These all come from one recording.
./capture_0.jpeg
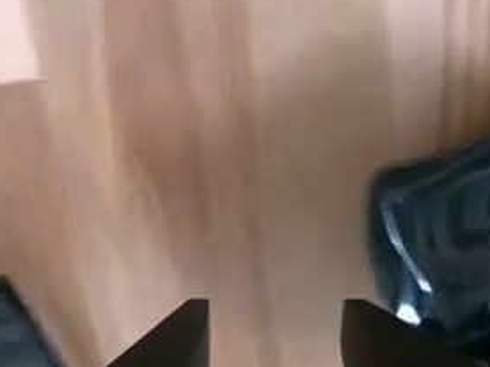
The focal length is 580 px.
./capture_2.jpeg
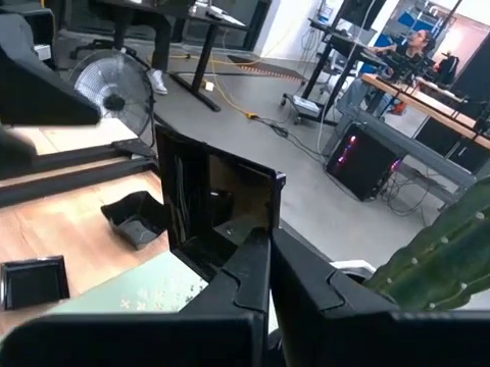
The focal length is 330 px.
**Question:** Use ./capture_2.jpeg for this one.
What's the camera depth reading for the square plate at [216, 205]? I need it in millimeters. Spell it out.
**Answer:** one hundred thirty-two millimetres

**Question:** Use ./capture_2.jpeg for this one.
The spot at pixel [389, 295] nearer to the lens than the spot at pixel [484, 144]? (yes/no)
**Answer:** yes

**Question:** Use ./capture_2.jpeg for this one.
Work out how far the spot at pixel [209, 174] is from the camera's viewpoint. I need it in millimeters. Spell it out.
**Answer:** one hundred twenty-eight millimetres

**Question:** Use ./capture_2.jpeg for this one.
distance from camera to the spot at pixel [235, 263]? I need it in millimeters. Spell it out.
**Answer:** seventy-eight millimetres

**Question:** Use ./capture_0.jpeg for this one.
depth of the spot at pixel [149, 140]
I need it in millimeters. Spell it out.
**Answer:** one hundred forty-one millimetres

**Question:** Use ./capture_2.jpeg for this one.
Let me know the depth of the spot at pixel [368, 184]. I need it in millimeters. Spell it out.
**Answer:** two thousand seven hundred thirty-two millimetres

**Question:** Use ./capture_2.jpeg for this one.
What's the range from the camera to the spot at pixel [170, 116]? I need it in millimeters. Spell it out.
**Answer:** two thousand seven hundred fifteen millimetres

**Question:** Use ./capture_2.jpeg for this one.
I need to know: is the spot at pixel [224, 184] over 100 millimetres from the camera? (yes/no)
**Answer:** yes

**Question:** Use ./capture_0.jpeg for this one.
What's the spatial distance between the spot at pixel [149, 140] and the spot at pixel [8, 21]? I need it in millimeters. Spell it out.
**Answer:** forty-two millimetres

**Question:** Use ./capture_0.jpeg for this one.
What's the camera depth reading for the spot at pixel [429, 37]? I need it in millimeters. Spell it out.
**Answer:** one hundred forty-eight millimetres

